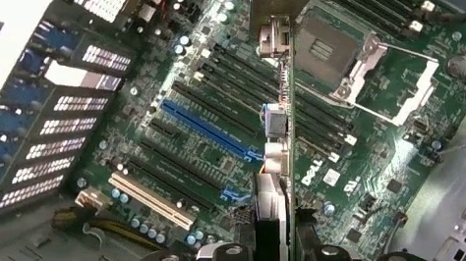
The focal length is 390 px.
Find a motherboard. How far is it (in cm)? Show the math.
Position in the image: (387, 82)
Edges: (128, 26), (417, 192)
Size in the image = √((417 - 128)² + (192 - 26)²) = 333 px
Actual size ≈ 30.3 cm
Depth = focal length × actual size / size in the image = 390 × 30.3 / 333 = 35.5 cm
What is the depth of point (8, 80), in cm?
21.8
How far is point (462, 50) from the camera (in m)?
0.350
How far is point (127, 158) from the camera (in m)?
0.362
